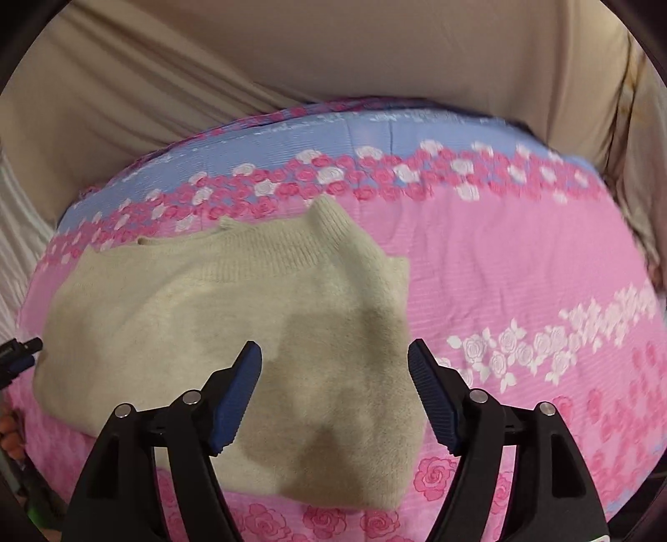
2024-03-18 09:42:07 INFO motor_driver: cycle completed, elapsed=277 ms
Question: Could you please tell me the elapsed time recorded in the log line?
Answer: The recorded elapsed time is 277 ms.

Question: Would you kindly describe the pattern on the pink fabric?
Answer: It has a floral pattern of roses in pink and white.

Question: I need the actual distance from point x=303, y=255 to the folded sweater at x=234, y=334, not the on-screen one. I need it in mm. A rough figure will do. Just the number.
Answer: 92

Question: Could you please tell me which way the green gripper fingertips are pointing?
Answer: The fingertips are blue and black, pointing upward.

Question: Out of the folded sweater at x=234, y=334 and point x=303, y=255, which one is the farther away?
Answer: point x=303, y=255

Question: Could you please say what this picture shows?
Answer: A cream knitted garment lies folded on a rose-patterned pink and blue cloth, with a gripper's two fingers in front of it.

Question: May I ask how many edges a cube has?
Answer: A cube has 12 edges.

